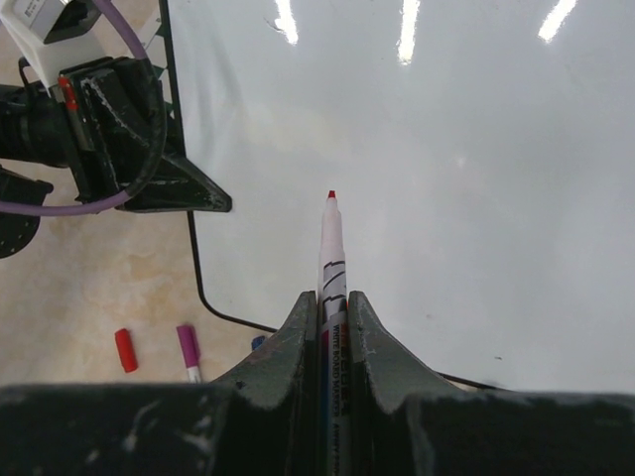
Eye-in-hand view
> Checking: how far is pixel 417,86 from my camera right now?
245 mm
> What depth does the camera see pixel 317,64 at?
259 mm
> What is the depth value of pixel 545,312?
287 mm
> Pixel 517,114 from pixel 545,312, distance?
141 mm
